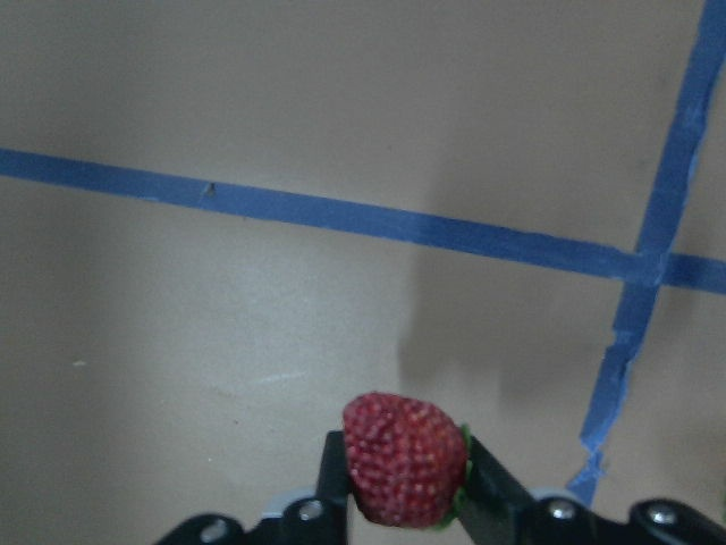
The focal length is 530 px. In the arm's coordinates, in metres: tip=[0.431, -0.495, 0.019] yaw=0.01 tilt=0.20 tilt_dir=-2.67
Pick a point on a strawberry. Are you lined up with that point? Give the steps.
Strawberry: pixel (406, 454)
Where the gripper would land: (404, 464)
Error right in the picture ≈ 0.004 m
Error up in the picture ≈ 0.020 m
Picture right, in the arm's axes = (cos(yaw), sin(yaw)) = (cos(0.01), sin(0.01)) = (1.000, 0.010)
Picture up, in the arm's axes = (-sin(yaw), cos(yaw)) = (-0.010, 1.000)
Move = error right × picture right + error up × picture up = 0.004 × (1.000, 0.010) + 0.020 × (-0.010, 1.000) = (0.004, 0.020) m
Goal = tip + move = (0.431, -0.495) + (0.004, 0.020) = (0.435, -0.475) m
Distance to move = √(0.004² + 0.020²) = 0.02040 m
Lined up (within 0.02 m)? 0.02040 ≥ 0.02, so no
